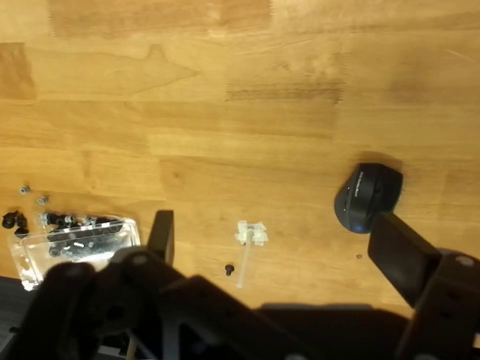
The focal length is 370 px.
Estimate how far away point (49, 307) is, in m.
0.09
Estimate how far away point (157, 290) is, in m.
0.10
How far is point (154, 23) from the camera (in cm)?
42.9
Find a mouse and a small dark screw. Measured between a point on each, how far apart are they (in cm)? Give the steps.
Mouse: pixel (365, 195), depth ≈ 43.8 cm
Small dark screw: pixel (229, 269), depth ≈ 59.0 cm
Offset in the image plane ≈ 19.6 cm
Depth offset = 59.0 − 43.8 = 15.2 cm
Distance = √(offset in the image plane² + depth offset²) = √(19.6² + 15.2²) = 24.8 cm
